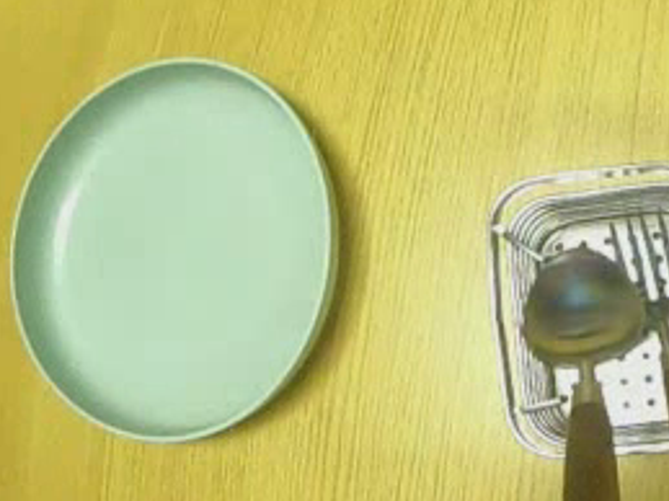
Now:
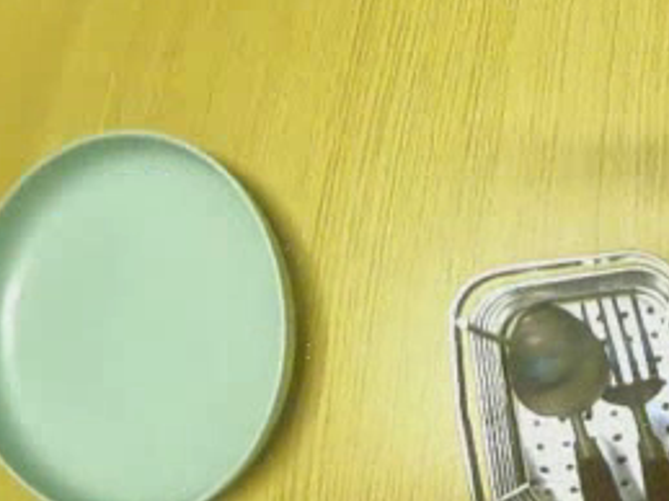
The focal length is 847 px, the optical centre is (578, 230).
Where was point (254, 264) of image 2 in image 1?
[301, 184]
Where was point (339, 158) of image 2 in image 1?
[385, 88]
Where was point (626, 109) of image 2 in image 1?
[662, 44]
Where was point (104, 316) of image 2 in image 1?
[153, 239]
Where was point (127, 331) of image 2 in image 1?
[175, 254]
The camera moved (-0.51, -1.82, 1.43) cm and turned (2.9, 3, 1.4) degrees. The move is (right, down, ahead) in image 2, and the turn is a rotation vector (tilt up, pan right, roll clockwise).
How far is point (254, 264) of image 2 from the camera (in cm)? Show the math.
Same point in image 1: (301, 184)
Lens distortion: too large to triangulate
Estimated depth ≈ 37.2 cm
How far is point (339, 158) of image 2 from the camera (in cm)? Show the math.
Same point in image 1: (385, 88)
Lens distortion: too large to triangulate
Estimated depth ≈ 39.0 cm
